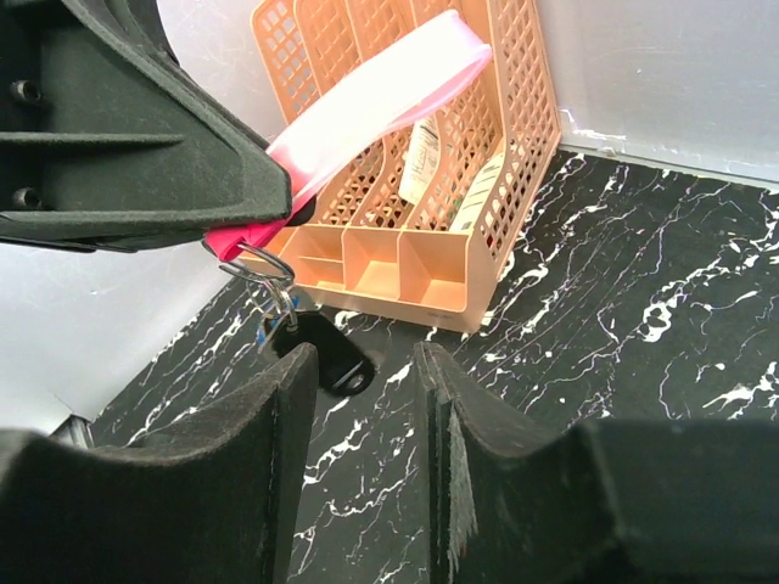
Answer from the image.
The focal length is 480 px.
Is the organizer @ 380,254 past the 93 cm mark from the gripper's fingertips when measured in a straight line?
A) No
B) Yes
A
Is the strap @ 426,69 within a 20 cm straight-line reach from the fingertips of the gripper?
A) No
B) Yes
B
